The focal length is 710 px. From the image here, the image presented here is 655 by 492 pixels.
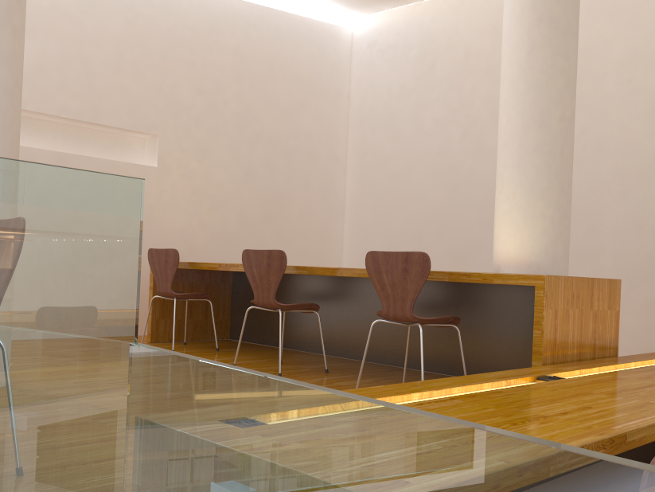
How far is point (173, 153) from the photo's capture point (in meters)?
5.92

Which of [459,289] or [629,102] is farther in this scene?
[629,102]

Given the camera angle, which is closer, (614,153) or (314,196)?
(614,153)

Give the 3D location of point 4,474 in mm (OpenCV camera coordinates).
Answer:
(-639, 453, 1380)

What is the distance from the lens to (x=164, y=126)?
586 centimetres

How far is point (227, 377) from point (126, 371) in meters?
0.42

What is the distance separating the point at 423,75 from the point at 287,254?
7.01 feet

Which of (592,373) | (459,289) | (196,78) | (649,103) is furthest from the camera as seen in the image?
(196,78)

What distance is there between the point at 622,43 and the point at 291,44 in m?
2.98

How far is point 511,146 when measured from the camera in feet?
13.2

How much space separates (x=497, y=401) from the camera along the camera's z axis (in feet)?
6.58

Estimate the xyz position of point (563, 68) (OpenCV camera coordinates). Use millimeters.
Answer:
(1319, -987, 3977)

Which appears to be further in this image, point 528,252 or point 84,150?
point 84,150

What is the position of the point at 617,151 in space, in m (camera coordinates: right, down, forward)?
(2.19, -0.71, 5.37)

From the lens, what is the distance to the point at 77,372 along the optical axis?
1.50 metres

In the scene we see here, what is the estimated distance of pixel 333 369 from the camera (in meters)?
4.22

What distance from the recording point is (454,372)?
13.6ft

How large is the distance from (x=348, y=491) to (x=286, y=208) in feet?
19.2

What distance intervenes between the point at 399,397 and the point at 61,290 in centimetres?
101

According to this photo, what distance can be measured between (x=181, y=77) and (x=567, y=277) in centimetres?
398

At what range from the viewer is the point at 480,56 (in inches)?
248

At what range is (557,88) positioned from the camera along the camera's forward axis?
156 inches

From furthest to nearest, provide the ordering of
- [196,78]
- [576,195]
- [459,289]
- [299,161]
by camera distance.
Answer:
[299,161]
[196,78]
[576,195]
[459,289]
